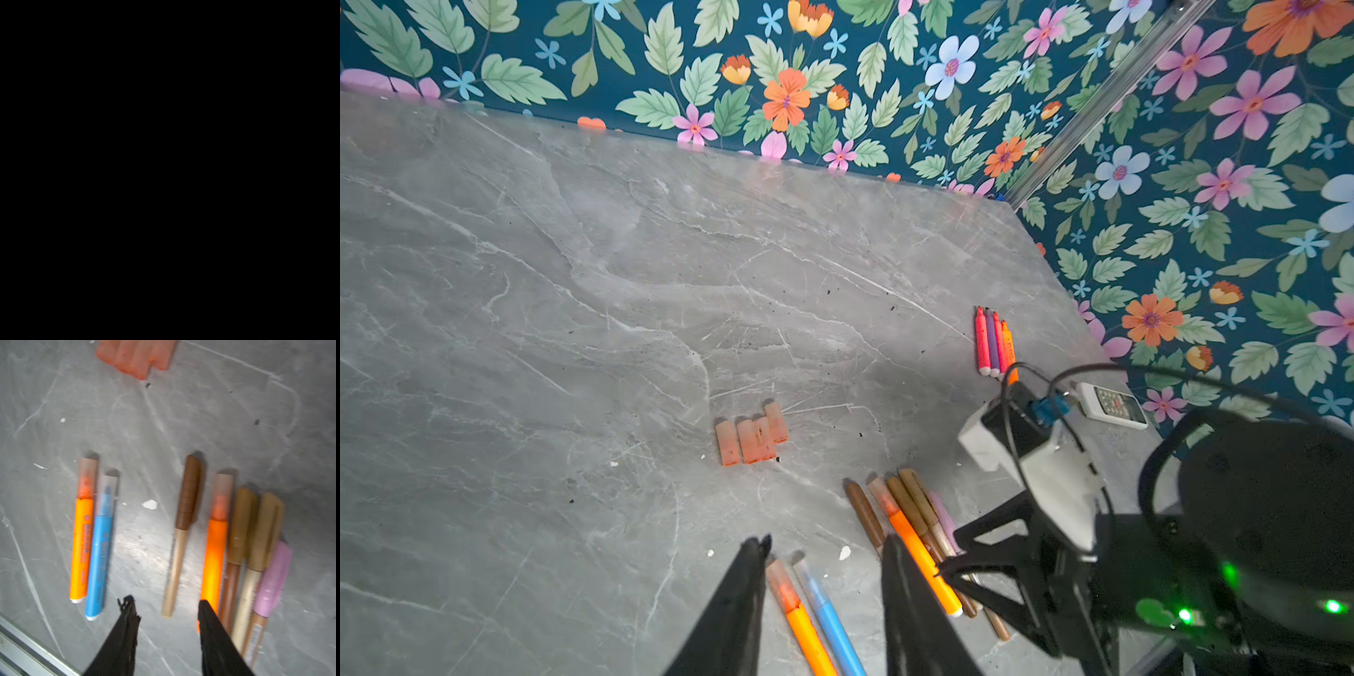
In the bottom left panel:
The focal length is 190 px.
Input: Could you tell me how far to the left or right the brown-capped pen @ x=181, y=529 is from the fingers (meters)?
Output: It's 0.016 meters to the right.
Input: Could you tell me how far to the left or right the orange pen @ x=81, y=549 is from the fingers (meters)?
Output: It's 0.078 meters to the left.
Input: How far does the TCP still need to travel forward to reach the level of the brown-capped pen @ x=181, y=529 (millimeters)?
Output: That'd be 72 millimeters.
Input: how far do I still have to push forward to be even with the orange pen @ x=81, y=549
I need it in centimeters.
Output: Around 8.0 centimeters forward.
